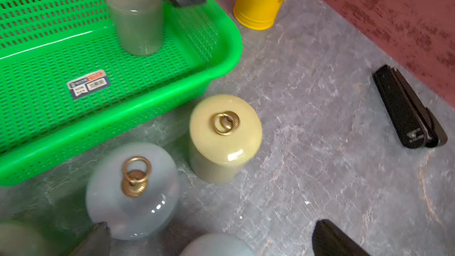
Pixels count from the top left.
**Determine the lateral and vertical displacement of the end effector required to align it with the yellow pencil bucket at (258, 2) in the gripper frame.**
Move the gripper 4 inches to the right and 3 inches up.

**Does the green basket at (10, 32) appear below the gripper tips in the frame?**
No.

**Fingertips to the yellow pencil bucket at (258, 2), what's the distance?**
16 inches, roughly.

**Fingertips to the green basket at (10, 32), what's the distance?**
16 inches, roughly.

